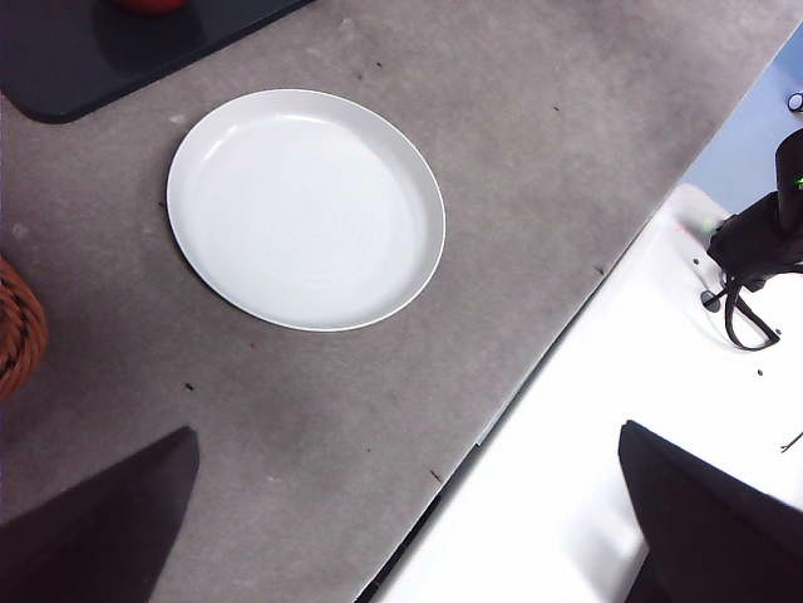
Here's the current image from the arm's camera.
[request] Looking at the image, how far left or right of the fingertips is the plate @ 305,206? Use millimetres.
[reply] left 75 mm
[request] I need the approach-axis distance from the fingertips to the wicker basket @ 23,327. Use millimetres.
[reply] around 138 mm
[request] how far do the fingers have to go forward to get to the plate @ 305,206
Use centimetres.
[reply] around 29.4 cm
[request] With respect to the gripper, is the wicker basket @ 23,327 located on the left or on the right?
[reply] left
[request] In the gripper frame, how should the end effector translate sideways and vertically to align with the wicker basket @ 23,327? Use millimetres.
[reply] left 179 mm, down 32 mm
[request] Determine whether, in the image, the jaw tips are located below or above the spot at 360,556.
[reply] above
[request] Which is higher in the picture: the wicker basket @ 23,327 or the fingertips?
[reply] the wicker basket @ 23,327
